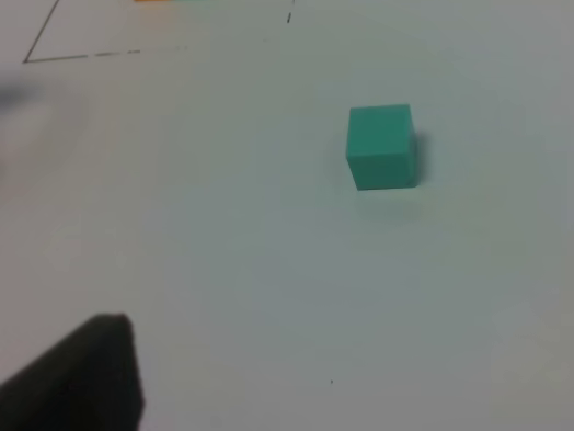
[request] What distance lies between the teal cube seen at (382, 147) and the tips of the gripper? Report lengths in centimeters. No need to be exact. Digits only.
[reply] 29
